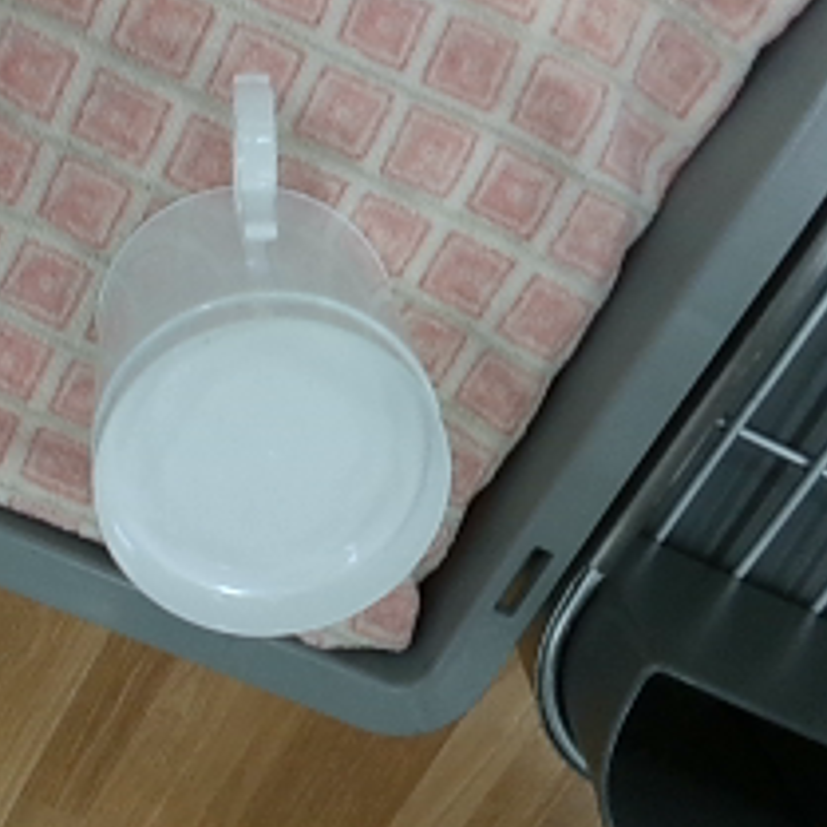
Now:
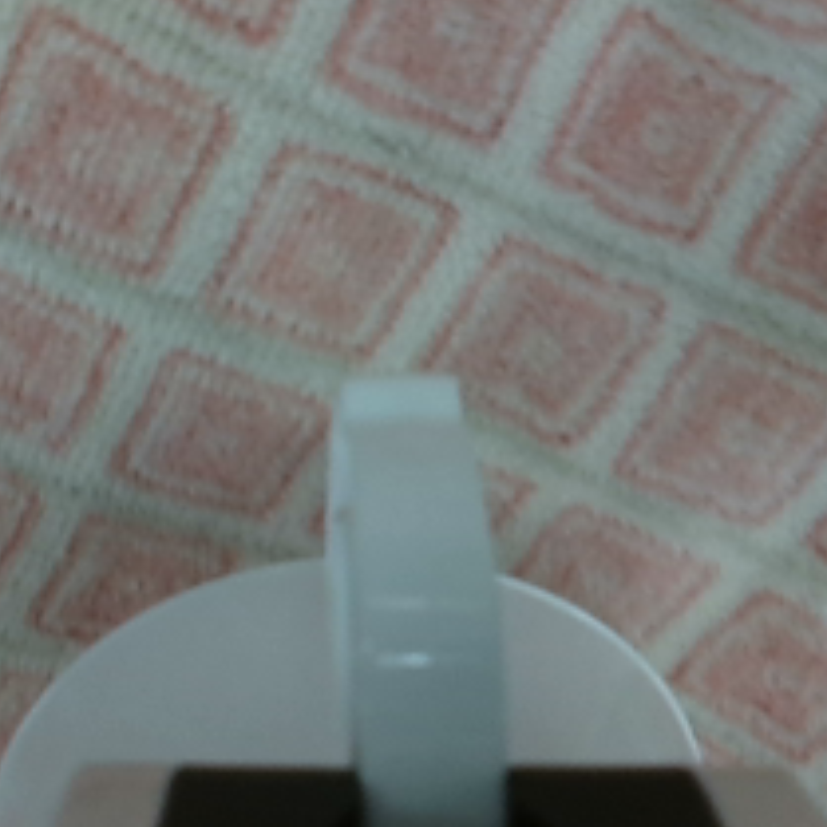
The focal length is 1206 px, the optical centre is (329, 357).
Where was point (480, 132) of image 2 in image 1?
[314, 15]
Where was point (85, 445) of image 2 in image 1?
[152, 160]
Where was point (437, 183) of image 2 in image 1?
[298, 36]
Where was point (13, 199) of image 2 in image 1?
[128, 43]
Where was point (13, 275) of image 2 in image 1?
[126, 78]
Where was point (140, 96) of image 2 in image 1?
out of view
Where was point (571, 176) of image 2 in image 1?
[352, 34]
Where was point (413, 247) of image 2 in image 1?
[290, 64]
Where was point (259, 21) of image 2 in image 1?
out of view
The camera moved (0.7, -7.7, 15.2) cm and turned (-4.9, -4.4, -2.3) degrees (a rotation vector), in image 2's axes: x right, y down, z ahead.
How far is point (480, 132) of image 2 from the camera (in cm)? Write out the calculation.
Same point in image 1: (314, 15)
Lens distortion: small
Without the rotation = (314, 15) rotated by (4.9, 4.4, 2.3) degrees = (424, -99)
Disparity in y = -99 - 132 = -231 px
Pixels from centre = -99 - 357 = -456 px
Depth = (focal length * move down - pixels from centre * move ahead) / disparity = (1206 * (-7.7) - (-456) * 15.2) / (-231) = (-9286.2 - (-6931.2)) / (-231) = -2355 / (-231) = 10.2 cm
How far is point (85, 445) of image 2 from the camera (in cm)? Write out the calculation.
Same point in image 1: (152, 160)
Lens distortion: small
Without the rotation = (152, 160) rotated by (4.9, 4.4, 2.3) degrees = (254, 49)
Disparity in y = 49 - 445 = -396 px
Pixels from centre = 49 - 357 = -308 px
Depth = (focal length * move down - pixels from centre * move ahead) / disparity = (1206 * (-7.7) - (-308) * 15.2) / (-396) = (-9286.2 - (-4681.6)) / (-396) = -4604.6 / (-396) = 11.6 cm
